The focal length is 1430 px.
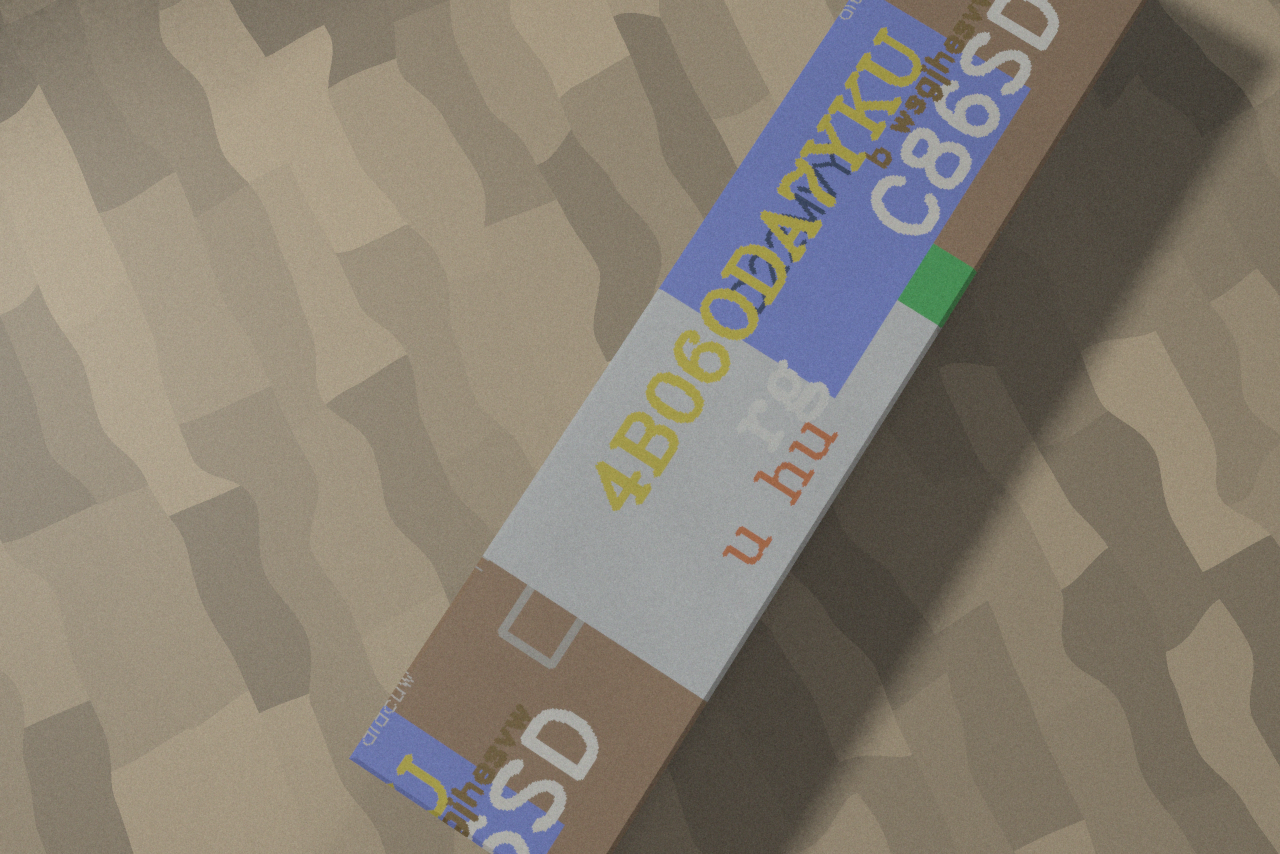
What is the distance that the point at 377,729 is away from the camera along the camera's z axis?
0.214 m

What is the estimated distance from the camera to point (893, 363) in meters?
0.222

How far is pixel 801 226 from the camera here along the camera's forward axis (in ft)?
0.739

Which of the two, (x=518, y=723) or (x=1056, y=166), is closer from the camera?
(x=518, y=723)

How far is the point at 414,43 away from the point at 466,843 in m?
0.152

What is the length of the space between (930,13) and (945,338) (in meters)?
0.066

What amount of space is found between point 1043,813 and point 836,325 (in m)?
0.102

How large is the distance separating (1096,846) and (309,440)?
6.38 inches

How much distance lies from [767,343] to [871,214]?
2.7 centimetres

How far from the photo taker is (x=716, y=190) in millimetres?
276

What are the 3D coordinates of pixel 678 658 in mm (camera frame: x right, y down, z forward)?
(6, 35, 216)

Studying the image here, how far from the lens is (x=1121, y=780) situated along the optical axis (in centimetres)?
26.0

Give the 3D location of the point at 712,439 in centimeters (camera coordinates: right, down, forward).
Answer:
(1.1, 0.2, 22.0)

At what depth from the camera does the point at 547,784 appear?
21.3 centimetres

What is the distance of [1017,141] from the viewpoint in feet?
0.747

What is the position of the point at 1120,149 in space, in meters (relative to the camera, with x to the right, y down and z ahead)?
(0.093, -0.054, 0.277)

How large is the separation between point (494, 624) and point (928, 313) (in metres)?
0.082

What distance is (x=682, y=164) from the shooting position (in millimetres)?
276

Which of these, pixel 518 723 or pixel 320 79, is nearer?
pixel 518 723

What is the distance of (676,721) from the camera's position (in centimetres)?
21.4

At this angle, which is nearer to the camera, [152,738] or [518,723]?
[518,723]
